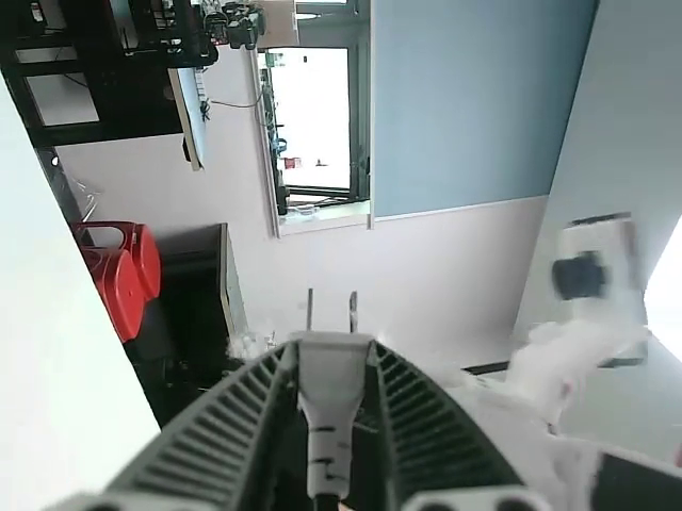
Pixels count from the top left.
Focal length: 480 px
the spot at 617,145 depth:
6 ft.
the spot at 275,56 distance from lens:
6 ft.
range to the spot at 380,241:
8 ft.
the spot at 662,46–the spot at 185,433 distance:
7 ft.
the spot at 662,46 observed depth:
5 ft.
